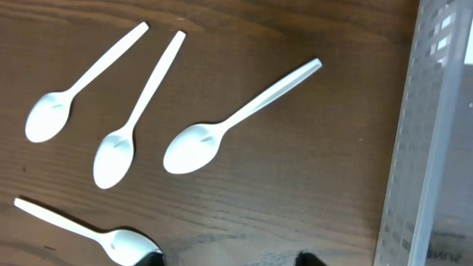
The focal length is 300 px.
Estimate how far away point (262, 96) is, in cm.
26.4
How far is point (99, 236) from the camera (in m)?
0.297
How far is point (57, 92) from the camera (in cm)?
29.2
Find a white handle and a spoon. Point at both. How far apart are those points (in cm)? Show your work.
White handle: at (130, 37), depth ≈ 27.6 cm
Spoon: at (193, 148), depth ≈ 27.4 cm
Offset across the image ≈ 12.0 cm
Depth offset = 27.6 - 27.4 = 0.2 cm
Distance = √(offset across the image² + depth offset²) = √(12.0² + 0.2²) = 12.0 cm
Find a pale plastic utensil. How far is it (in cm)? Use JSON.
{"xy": [114, 154], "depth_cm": 28.6}
